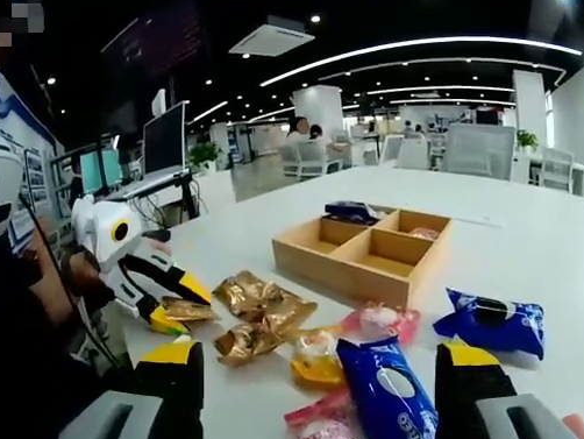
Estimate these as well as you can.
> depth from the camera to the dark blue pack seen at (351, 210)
Approximately 368 mm
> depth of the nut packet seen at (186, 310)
Approximately 241 mm
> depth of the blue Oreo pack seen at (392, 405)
Approximately 102 mm
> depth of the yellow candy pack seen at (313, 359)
Approximately 171 mm
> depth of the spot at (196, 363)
Approximately 82 mm
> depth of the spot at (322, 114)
Approximately 5110 mm
